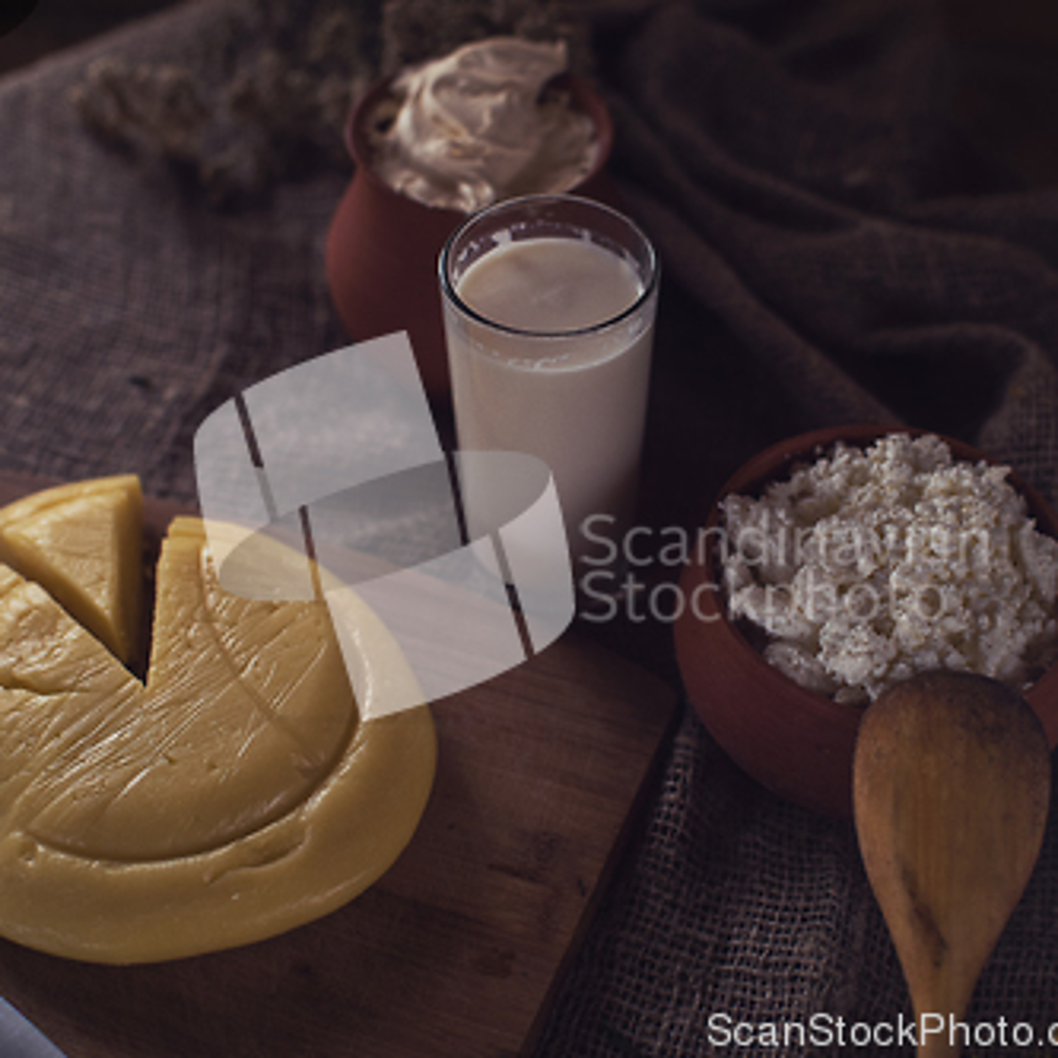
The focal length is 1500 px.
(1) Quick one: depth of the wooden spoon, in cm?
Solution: 42.2 centimetres
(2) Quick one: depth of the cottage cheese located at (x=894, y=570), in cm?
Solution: 43.9 centimetres
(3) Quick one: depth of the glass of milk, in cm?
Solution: 46.5 centimetres
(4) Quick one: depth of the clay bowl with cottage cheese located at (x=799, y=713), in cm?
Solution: 44.3 centimetres
